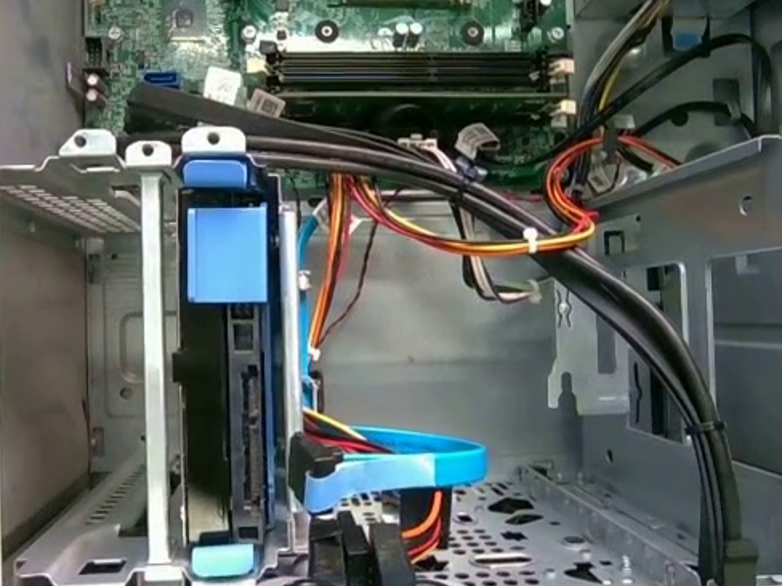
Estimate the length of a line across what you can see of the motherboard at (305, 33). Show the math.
Real span ≈ 24.3 cm
Opposite edges: (85, 33), (566, 33)
Span in the image = 566 − 85 = 481 px
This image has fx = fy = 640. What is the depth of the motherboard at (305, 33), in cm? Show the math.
Depth = focal length × real span / span in the image = 640 × 24.3 / 481 = 32.3 cm
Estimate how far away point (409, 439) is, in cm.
21.3
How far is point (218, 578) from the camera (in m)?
0.169
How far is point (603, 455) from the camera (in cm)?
30.5
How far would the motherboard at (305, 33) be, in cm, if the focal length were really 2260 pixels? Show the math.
Depth = focal length × real span / span in the image = 2260 × 24.3 / 481 = 114.2 cm
